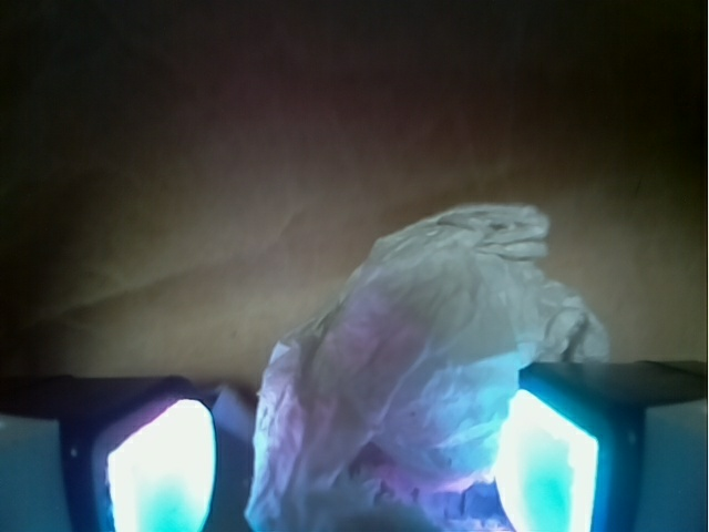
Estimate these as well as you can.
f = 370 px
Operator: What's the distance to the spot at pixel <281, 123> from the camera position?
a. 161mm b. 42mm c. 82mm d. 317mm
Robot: c
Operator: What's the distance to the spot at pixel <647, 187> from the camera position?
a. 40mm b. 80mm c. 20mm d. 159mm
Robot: b
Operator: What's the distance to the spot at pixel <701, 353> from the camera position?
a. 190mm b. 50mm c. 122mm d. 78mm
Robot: d
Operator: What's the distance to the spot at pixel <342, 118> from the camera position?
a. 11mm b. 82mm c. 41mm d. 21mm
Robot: b
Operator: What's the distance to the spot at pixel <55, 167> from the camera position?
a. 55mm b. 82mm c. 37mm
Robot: b
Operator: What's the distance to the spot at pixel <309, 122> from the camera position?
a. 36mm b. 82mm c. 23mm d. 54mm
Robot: b
